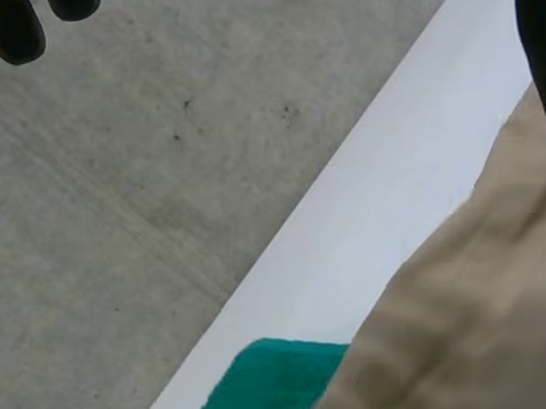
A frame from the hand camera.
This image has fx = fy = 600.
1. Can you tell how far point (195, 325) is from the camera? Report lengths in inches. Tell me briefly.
Seen from the camera, point (195, 325) lies at a depth of 24.8 inches.
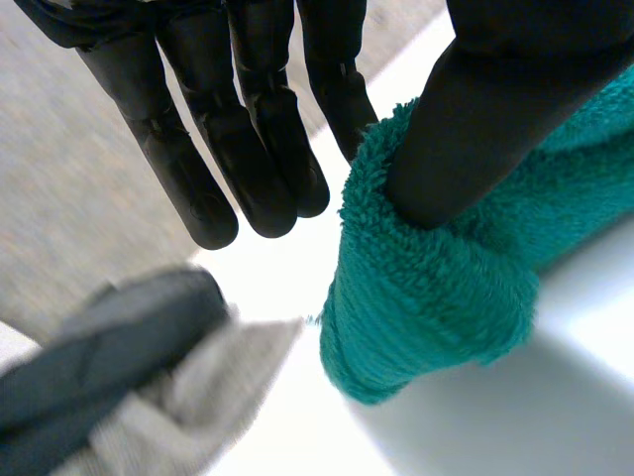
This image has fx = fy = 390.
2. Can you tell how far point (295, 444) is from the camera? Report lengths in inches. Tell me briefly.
Seen from the camera, point (295, 444) lies at a depth of 8.3 inches.
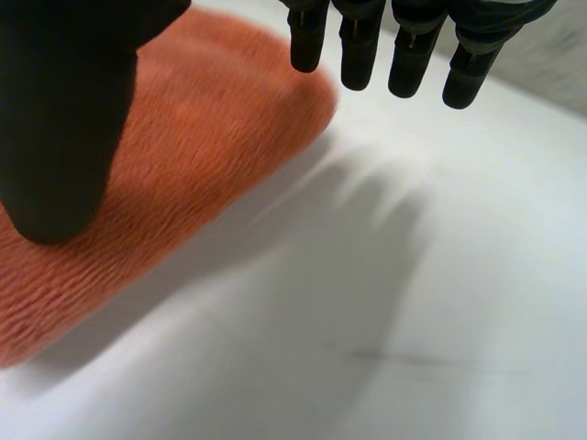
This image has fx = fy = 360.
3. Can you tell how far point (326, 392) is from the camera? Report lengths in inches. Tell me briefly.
Seen from the camera, point (326, 392) lies at a depth of 4.9 inches.
